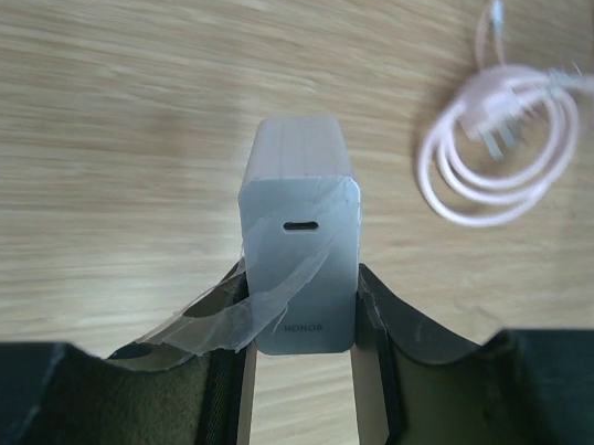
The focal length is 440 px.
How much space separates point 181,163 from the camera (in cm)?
22.0

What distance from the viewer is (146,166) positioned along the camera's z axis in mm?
212

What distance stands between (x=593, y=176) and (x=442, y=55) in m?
0.220

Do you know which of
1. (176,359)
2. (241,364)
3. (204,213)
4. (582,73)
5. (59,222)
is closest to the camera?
(176,359)

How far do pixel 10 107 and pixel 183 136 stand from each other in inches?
2.84

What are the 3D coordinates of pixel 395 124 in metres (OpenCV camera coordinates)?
(0.063, -0.063, 0.274)

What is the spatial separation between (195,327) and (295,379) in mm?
209

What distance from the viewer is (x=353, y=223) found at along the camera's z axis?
10.5 centimetres

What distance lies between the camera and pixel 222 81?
0.722 feet

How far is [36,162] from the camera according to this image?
19.2cm

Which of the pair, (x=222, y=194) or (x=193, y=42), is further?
(x=222, y=194)

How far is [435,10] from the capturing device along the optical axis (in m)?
0.270

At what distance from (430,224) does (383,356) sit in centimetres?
24.1

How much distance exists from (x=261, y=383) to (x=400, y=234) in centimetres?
13.3

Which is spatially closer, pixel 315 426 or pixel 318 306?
pixel 318 306

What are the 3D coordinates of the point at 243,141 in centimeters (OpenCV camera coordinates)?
(-2.8, -4.3, 23.2)

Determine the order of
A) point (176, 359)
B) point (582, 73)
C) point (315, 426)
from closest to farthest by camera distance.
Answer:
1. point (176, 359)
2. point (315, 426)
3. point (582, 73)

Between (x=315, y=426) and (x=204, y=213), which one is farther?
(x=315, y=426)

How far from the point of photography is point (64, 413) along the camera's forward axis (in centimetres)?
3.6

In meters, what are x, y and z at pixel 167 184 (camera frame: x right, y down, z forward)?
(-0.065, -0.019, 0.219)

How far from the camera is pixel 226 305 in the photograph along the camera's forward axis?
0.102 metres

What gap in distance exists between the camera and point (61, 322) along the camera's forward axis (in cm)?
21.0

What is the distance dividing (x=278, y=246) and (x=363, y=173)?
0.576 feet
